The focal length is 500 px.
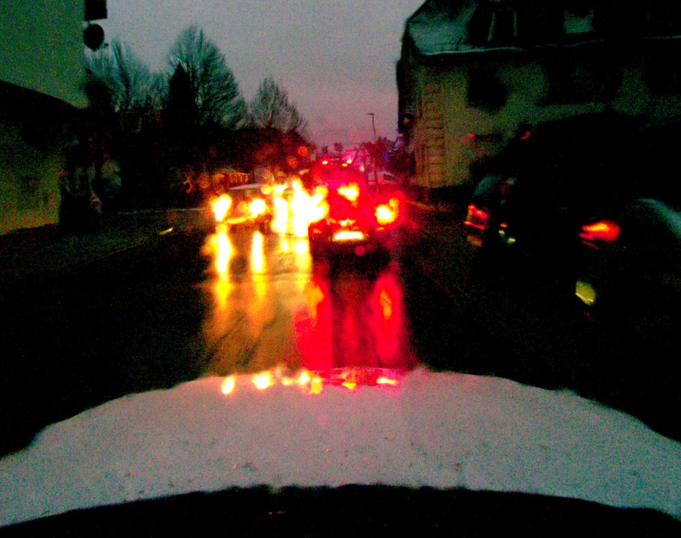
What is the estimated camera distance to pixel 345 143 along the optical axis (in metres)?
66.2

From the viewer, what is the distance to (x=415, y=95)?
24567mm

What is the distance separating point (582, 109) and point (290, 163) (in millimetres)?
68284

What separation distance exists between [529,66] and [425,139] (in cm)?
527

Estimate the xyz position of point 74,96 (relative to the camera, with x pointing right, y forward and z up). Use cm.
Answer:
(-697, 1266, 445)

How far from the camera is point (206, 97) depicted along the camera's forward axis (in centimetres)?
3137

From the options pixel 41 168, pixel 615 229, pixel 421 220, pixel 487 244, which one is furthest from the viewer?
pixel 421 220

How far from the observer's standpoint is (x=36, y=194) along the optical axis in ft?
41.2

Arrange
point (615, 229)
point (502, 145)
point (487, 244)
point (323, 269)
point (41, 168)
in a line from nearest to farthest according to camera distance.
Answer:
point (615, 229), point (487, 244), point (323, 269), point (41, 168), point (502, 145)

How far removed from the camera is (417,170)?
2764 cm

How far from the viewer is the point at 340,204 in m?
9.76

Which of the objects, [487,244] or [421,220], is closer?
[487,244]

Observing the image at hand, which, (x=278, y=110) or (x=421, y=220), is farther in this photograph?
(x=278, y=110)

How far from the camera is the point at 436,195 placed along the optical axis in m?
19.5

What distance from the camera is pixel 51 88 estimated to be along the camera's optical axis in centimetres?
1158

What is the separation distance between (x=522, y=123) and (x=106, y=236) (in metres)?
16.5

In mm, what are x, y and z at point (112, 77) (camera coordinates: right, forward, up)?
(-7738, 16338, 6445)

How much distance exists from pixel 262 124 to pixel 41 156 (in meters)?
42.5

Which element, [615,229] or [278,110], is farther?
[278,110]

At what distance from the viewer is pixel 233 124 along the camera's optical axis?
106 feet

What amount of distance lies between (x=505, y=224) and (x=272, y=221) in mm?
11099

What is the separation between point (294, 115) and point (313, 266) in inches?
1739

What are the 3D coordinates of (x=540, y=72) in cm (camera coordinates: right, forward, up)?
(841, 1994, 800)
